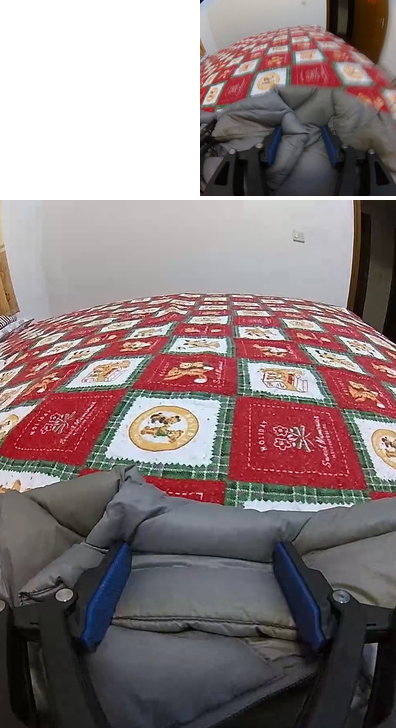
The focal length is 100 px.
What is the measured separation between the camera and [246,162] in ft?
0.179

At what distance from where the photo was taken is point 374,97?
13.4cm

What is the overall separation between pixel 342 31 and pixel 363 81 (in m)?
3.653

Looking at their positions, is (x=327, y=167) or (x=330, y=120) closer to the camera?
(x=327, y=167)

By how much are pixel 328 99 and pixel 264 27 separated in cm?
190.3

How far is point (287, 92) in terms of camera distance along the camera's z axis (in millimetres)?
121

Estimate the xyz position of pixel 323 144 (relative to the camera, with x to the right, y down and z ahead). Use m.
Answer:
(0.026, 0.048, 0.088)

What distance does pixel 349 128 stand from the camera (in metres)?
0.088

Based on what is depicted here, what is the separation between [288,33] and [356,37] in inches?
81.09

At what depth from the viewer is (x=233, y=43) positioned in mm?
1344

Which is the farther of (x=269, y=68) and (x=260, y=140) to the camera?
(x=269, y=68)

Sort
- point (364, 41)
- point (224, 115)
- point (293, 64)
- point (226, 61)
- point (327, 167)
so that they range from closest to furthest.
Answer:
point (327, 167) → point (224, 115) → point (293, 64) → point (226, 61) → point (364, 41)

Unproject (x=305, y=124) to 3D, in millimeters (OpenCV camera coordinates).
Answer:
(8, 29, 101)

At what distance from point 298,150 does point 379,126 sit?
0.096 metres

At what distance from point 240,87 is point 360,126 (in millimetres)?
236

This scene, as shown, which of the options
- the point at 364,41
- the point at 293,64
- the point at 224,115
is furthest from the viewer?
the point at 364,41

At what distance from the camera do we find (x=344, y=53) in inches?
9.77

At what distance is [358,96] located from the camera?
0.458 ft

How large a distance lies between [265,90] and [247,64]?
0.162 meters

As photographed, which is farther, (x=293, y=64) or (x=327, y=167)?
(x=293, y=64)

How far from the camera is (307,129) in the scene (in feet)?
0.318

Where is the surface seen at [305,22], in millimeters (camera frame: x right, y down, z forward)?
(130, -1439, 1372)

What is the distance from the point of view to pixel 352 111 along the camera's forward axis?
9.6 centimetres
